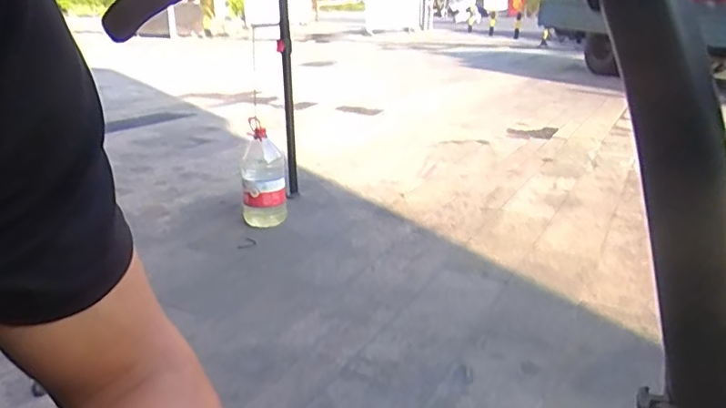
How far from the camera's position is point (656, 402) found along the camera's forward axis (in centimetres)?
32.5

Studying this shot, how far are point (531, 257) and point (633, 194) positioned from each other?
1.146m

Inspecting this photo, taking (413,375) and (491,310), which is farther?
(491,310)

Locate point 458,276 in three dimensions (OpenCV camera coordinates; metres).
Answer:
(0.279, 0.212, 1.625)

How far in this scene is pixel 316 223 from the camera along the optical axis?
1.935 meters

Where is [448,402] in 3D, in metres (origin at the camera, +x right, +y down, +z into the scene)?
(0.174, 0.401, 1.123)

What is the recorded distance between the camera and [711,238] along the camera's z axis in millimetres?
341

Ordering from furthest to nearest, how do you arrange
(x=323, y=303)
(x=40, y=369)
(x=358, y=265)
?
1. (x=358, y=265)
2. (x=323, y=303)
3. (x=40, y=369)

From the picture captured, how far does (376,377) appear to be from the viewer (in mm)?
1171

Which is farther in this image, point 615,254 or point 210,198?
point 210,198

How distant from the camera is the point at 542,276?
1.607m

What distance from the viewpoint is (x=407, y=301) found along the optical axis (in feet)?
4.743

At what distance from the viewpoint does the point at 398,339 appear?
134.4cm

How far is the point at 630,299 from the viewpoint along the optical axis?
5.152 feet

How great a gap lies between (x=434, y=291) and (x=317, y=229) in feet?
1.675

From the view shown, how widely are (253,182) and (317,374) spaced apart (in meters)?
0.830

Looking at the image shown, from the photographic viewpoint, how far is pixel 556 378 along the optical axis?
3.882 ft

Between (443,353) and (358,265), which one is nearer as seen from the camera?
(443,353)

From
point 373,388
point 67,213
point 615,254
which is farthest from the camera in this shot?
point 615,254

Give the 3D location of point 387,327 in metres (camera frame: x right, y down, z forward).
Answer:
(0.058, 0.298, 1.342)

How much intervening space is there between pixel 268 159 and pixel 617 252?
120.9cm

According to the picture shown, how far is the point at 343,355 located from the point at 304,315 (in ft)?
0.619

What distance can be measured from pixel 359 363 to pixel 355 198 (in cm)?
94.9
